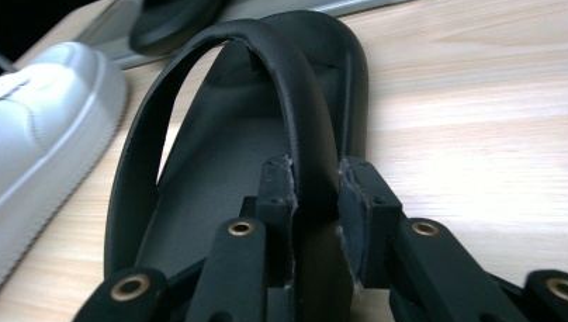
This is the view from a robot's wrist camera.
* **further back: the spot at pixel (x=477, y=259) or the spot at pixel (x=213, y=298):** The spot at pixel (x=477, y=259).
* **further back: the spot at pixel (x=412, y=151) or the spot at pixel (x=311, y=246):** The spot at pixel (x=412, y=151).
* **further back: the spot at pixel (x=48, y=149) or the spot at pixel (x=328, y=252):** The spot at pixel (x=48, y=149).
